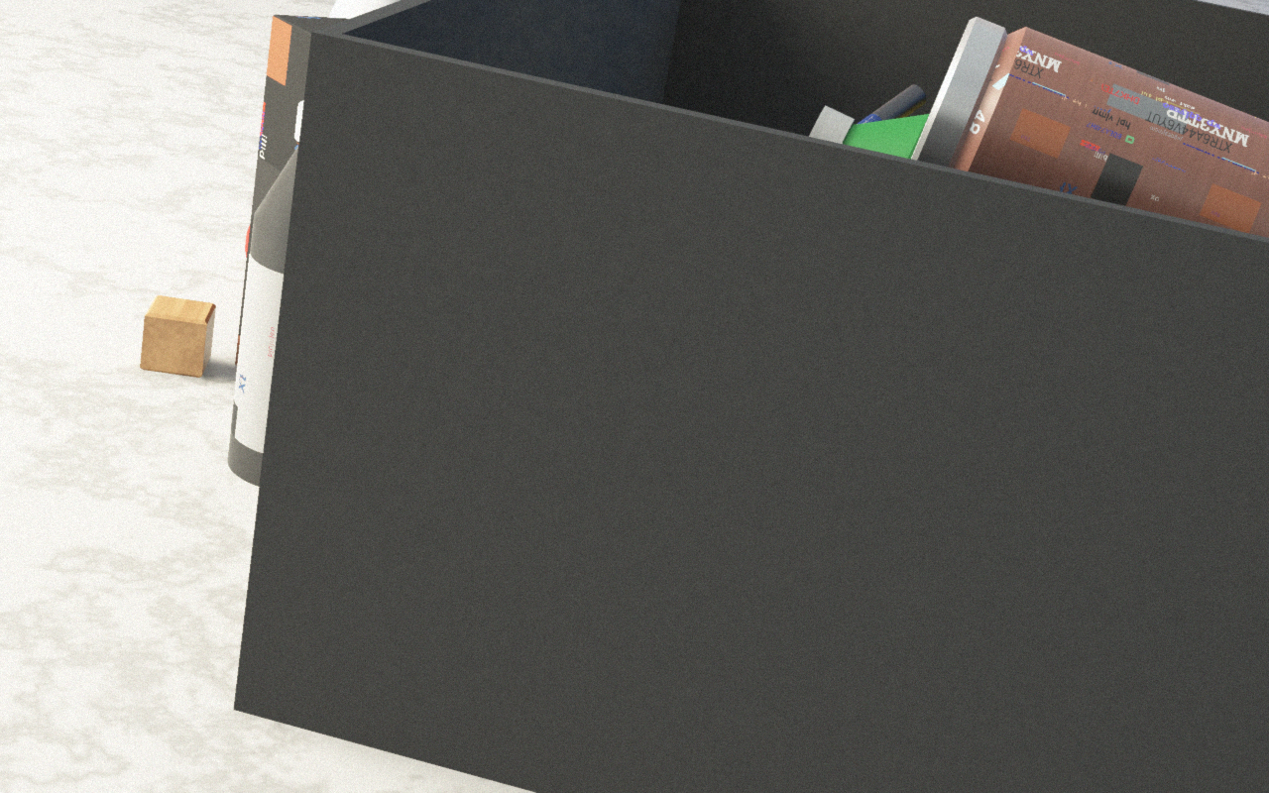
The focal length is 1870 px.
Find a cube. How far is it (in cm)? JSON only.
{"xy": [177, 336], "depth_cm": 84.3}
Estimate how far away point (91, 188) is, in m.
1.092
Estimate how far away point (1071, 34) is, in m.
1.053
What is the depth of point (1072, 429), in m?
0.513
